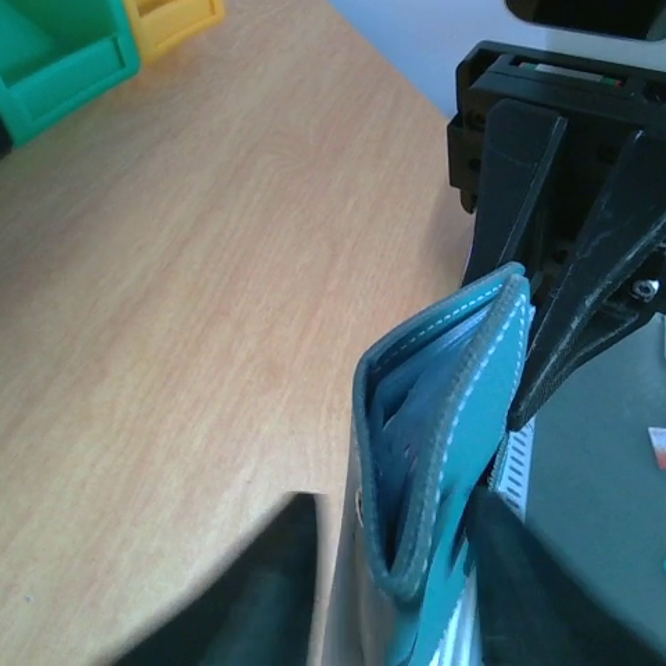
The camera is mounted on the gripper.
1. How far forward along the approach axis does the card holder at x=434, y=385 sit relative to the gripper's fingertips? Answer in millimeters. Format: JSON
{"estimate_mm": 5}
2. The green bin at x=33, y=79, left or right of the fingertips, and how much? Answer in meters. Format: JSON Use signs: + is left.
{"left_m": 0.217}
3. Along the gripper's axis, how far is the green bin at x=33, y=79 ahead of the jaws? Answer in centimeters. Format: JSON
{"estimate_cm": 27.6}
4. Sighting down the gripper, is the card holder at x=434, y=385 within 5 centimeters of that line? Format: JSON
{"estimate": true}
